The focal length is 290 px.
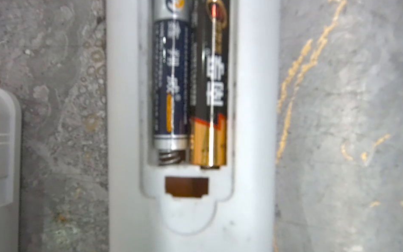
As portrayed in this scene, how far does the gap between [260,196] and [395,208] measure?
0.158ft

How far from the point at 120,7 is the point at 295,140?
0.064 meters

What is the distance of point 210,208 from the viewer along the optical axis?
0.075 meters

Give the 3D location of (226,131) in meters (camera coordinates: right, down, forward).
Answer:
(0.006, 0.002, 0.076)

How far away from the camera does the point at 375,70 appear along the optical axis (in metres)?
0.092

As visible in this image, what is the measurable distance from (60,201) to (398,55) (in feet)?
0.391

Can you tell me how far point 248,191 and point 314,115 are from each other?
1.39 inches

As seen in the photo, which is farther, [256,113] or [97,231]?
[97,231]

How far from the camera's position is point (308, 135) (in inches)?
3.68

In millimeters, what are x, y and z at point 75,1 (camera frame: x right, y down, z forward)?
(-43, -39, 100)

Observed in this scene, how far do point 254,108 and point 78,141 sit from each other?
2.44 inches

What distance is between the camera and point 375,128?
0.092 m

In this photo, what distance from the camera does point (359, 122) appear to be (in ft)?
0.303

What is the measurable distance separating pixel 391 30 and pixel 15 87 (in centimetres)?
12.5

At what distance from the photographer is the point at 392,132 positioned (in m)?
0.092

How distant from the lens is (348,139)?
9.3 centimetres

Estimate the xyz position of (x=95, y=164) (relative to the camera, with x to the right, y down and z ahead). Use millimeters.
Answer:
(-37, 13, 99)

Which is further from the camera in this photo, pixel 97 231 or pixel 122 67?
pixel 97 231

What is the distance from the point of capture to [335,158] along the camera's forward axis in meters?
0.093

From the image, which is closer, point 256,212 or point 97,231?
point 256,212

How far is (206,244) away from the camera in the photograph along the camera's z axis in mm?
75
